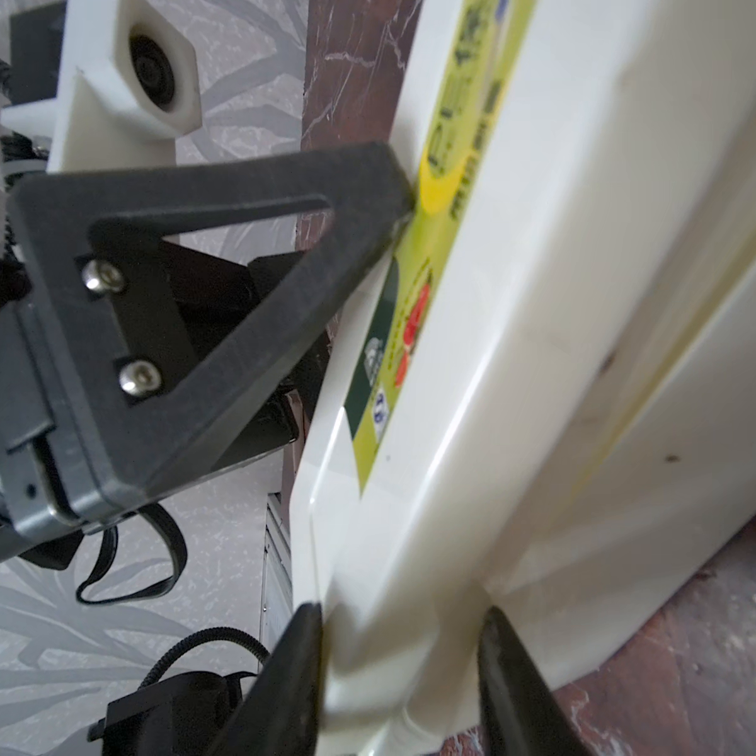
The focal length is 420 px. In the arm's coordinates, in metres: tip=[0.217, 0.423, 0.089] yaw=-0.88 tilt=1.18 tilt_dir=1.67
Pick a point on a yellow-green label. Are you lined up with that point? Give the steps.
Yellow-green label: pixel (491, 27)
Where the gripper would land if lowered vertically: (629, 568)
Gap right in the image ≈ 0.041 m (as if seen from straight overhead; perspective puts the point's pixel left of the landing spot)
Gap up in the image ≈ 0.097 m
Image right, in the arm's axes = (cos(yaw), sin(yaw)) = (cos(-0.88), sin(-0.88)) = (0.637, -0.771)
Image up, in the arm's axes = (-sin(yaw), cos(yaw)) = (0.771, 0.637)
Move = gap right × image right + gap up × image up = 0.041 × (0.637, -0.771) + 0.097 × (0.771, 0.637) = (0.101, 0.030) m
New position = tip + move = (0.217, 0.423) + (0.101, 0.030) = (0.318, 0.453) m
Length of the move = √(0.101² + 0.030²) = 0.105 m
Lined up (within 0.02 m)? 0.105 ≥ 0.02, so no
